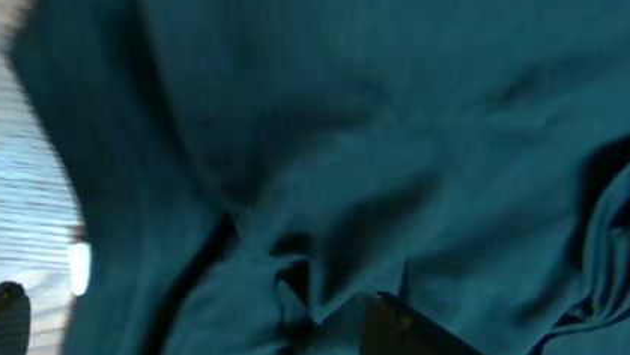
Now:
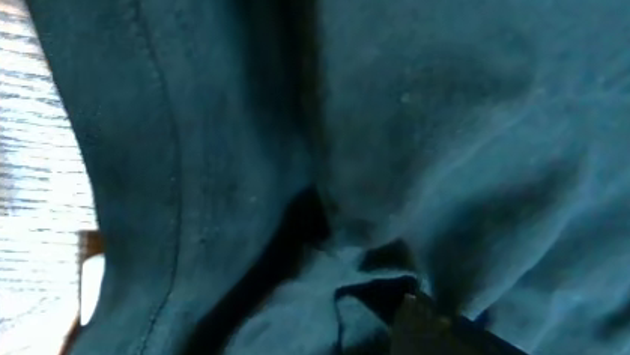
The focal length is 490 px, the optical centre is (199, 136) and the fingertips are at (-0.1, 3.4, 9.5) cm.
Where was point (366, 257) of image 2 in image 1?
[275, 245]
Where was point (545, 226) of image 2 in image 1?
[418, 222]
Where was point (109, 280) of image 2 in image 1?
[94, 262]
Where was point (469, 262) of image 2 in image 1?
[354, 247]
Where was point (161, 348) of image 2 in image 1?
[138, 316]
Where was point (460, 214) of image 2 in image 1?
[350, 211]
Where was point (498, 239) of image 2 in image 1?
[376, 231]
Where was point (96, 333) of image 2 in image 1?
[90, 303]
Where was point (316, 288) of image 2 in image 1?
[241, 268]
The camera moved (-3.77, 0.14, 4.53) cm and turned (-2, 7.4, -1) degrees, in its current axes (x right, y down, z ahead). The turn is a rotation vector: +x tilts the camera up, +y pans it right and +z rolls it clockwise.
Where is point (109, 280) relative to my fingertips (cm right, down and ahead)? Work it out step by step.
In image 1: (94, 262)
Lens distortion: small
With the camera's turn undone = (94, 262) rotated by (2, -7.4, 1) degrees = (25, 246)
Shift in x = 25 − 109 = -84 px
Pixels from centre = 25 − 199 = -174 px
Depth = (focal length × move right − pixels from centre × move ahead) ÷ shift = (490 × (-3.77) − (-174) × 4.53) ÷ (-84) = (-1847.3 − (-788.22)) ÷ (-84) = -1059.08 ÷ (-84) = 12.6 cm
Right of the camera = (x − centre x) × depth ÷ focal length = (109 − 199) × 12.6 ÷ 490 = -2.3 cm
Down from the camera = (y − centre y) × depth ÷ focal length = (280 − 136) × 12.6 ÷ 490 = 3.7 cm
From the fingertips = (right, down, depth) − fingertips = (-2.3, 3.7, 12.6) − (-0.1, 3.4, 9.5) = (-2.2, 0.3, 3.1) cm
Is that point where the fingertips would close? no
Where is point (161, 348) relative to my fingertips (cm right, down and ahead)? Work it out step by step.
In image 1: (138, 316)
Lens distortion: small
With the camera's turn undone = (138, 316) rotated by (2, -7.4, 1) degrees = (70, 299)
Shift in x = 70 − 161 = -91 px
Pixels from centre = 70 − 199 = -129 px
Depth = (focal length × move right − pixels from centre × move ahead) ÷ shift = (490 × (-3.77) − (-129) × 4.53) ÷ (-91) = (-1847.3 − (-584.37)) ÷ (-91) = -1262.93 ÷ (-91) = 13.9 cm
Right of the camera = (x − centre x) × depth ÷ focal length = (161 − 199) × 13.9 ÷ 490 = -1.1 cm
Down from the camera = (y − centre y) × depth ÷ focal length = (348 − 136) × 13.9 ÷ 490 = 6.0 cm
From the fingertips = (right, down, depth) − fingertips = (-1.1, 6.0, 13.9) − (-0.1, 3.4, 9.5) = (-1.0, 2.6, 4.4) cm
Is that point where the fingertips would close? no
